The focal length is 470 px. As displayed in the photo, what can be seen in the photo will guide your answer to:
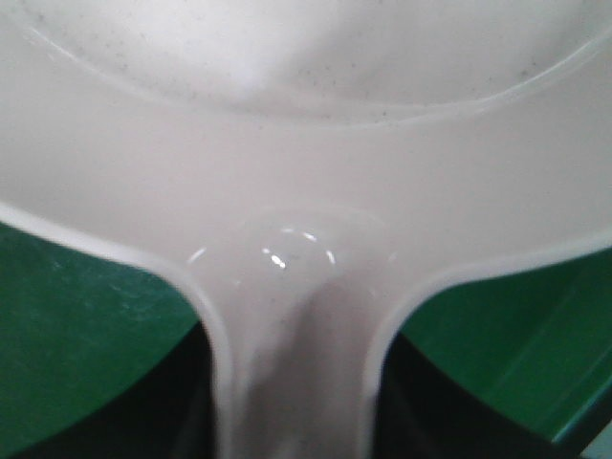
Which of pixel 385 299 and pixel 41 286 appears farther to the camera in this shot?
pixel 41 286

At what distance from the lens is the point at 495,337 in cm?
16.4

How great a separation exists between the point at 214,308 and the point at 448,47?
89 mm

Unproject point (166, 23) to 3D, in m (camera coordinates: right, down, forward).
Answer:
(-0.033, -0.048, 0.124)

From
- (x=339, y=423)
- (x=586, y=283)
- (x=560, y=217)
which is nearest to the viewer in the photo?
(x=339, y=423)

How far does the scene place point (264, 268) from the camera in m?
0.104

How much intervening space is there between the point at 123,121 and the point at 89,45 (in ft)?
0.076

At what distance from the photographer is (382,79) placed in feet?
0.420

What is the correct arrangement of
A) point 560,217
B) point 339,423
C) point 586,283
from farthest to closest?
1. point 586,283
2. point 560,217
3. point 339,423

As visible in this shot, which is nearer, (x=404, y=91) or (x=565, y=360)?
(x=404, y=91)

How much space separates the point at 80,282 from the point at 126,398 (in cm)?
9.8

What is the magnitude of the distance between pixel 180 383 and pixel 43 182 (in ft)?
0.190

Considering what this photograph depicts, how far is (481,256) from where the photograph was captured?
110mm

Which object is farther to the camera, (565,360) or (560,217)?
(565,360)

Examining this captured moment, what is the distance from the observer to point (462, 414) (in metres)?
0.068

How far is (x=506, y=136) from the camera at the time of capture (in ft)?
0.402

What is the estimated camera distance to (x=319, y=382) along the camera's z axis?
0.091 metres

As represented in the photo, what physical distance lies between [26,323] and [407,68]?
0.494 ft

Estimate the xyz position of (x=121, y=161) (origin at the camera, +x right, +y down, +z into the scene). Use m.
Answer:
(-0.041, -0.012, 0.115)

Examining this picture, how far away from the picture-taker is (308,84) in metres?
0.129

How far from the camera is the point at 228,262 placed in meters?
0.107

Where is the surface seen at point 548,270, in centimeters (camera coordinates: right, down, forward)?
(8.7, 2.1, 16.1)
